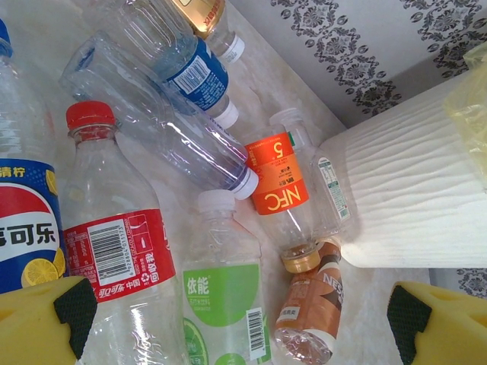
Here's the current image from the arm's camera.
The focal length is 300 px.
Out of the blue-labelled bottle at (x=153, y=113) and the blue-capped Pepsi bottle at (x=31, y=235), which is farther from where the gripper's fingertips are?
The blue-labelled bottle.

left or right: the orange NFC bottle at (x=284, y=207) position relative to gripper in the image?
Right.

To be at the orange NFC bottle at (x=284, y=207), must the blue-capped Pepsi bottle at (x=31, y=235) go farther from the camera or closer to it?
Farther.

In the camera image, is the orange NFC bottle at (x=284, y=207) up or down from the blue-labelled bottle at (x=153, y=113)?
Down.

